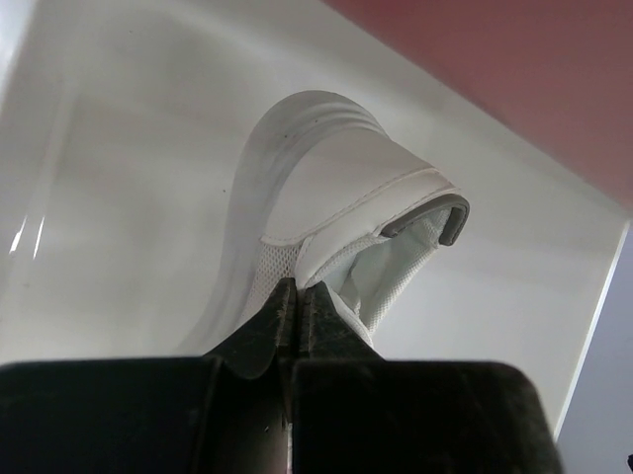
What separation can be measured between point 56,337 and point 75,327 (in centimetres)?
1.1

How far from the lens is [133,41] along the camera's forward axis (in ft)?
0.700

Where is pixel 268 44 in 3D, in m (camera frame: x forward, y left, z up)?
(0.256, 0.034, 0.132)

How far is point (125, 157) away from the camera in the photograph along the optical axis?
0.224 metres

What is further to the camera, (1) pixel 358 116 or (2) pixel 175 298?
(2) pixel 175 298

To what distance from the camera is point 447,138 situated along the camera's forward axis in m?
0.335

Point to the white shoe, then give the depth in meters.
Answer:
[336, 189], 0.147 meters

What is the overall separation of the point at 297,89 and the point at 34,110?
156 mm

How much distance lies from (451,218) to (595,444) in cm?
64.9

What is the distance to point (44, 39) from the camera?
189mm

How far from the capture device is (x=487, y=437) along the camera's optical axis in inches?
1.19

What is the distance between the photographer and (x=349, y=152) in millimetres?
156

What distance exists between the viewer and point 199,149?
24.4 centimetres

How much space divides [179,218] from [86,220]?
5.2cm

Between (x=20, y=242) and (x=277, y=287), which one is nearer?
(x=277, y=287)

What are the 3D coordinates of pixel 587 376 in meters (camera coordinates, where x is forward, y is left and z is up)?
(0.595, -0.416, -0.209)

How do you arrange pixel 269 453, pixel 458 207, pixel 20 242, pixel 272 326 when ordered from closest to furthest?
pixel 269 453, pixel 272 326, pixel 458 207, pixel 20 242

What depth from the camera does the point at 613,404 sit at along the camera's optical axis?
1.858 ft
